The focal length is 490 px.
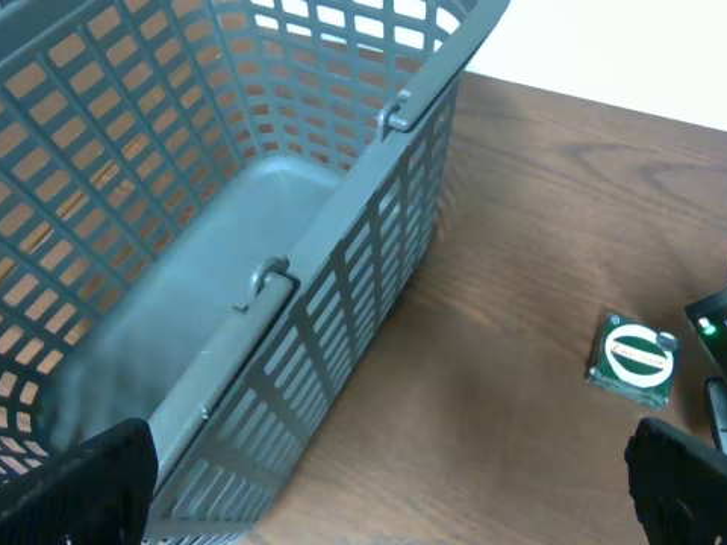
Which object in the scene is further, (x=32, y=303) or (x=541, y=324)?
(x=541, y=324)

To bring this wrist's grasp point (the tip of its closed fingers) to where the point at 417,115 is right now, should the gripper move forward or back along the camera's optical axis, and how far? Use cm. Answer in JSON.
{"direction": "forward", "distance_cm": 13.5}

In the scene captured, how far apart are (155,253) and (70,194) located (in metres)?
0.12

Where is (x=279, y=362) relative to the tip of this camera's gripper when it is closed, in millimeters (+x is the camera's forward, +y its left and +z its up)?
(144, 44, -10)

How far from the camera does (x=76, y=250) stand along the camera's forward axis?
16.28 inches

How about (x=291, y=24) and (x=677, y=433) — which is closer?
(x=677, y=433)

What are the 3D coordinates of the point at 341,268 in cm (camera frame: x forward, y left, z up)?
(25.8, 1.1, 0.2)

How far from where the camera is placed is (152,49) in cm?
39.0

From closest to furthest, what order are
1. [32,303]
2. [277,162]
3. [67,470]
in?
1. [67,470]
2. [32,303]
3. [277,162]

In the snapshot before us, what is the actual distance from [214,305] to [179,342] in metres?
0.05

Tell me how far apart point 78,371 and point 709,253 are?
618 mm

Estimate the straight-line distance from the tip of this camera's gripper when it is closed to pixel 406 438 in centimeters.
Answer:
34.5

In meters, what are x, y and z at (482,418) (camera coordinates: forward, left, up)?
(0.422, -0.103, -0.127)

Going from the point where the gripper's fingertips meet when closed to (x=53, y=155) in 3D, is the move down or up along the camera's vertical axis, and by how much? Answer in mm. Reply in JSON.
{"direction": "up", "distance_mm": 117}

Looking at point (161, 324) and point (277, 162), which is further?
point (277, 162)

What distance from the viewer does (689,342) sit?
433 mm

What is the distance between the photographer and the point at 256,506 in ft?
1.17

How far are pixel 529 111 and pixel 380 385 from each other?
0.40 metres

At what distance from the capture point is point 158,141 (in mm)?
439

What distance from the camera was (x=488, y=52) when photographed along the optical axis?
634mm

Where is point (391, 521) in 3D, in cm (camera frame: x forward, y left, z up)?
(38.8, -2.3, -19.8)

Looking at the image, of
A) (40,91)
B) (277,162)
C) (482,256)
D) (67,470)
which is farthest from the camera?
(277,162)

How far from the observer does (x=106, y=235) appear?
44.1cm

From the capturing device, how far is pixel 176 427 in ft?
0.55

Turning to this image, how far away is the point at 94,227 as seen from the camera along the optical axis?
0.42m

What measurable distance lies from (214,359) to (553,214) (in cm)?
44.2

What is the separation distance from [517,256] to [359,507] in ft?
0.93
